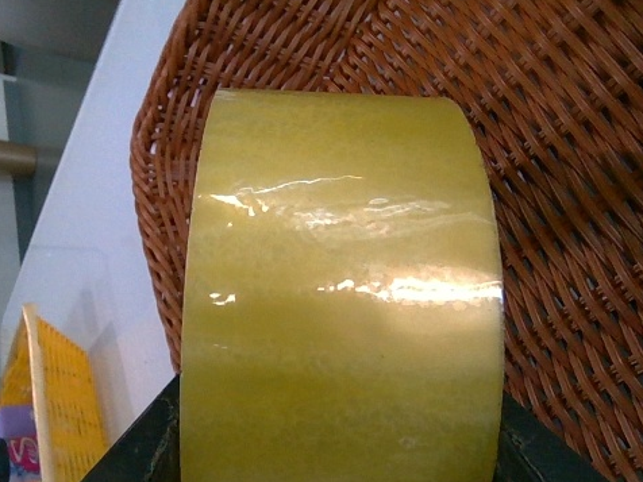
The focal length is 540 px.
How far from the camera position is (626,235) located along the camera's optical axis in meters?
0.145

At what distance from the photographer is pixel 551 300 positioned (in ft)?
0.519

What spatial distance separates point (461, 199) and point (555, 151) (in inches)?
3.58

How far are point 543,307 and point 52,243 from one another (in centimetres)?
59.1

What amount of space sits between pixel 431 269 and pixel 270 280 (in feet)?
0.078

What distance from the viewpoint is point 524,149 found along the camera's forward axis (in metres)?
0.168

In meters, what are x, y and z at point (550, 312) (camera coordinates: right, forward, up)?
(0.065, 0.157, -0.021)

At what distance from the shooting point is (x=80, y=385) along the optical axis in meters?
0.451

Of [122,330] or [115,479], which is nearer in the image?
[115,479]

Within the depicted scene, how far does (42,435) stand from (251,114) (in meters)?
0.394

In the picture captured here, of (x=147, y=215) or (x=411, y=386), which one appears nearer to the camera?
(x=411, y=386)

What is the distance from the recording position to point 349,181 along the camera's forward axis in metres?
0.085

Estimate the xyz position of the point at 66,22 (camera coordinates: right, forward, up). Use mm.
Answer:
(-512, 1063, 440)

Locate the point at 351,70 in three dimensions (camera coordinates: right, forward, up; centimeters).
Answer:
(1.2, 22.4, 6.9)

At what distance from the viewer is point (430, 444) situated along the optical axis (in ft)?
0.254

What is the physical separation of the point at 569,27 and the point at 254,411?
14.2 cm

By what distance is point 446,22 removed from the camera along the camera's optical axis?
0.190 metres

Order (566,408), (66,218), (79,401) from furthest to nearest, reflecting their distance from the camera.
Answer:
(66,218) → (79,401) → (566,408)

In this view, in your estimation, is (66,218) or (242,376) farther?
(66,218)

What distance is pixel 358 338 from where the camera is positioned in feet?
0.252

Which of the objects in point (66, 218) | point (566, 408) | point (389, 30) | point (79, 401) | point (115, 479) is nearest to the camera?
point (115, 479)

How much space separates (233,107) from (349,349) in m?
0.047

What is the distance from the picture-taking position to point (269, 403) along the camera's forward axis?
2.95 inches
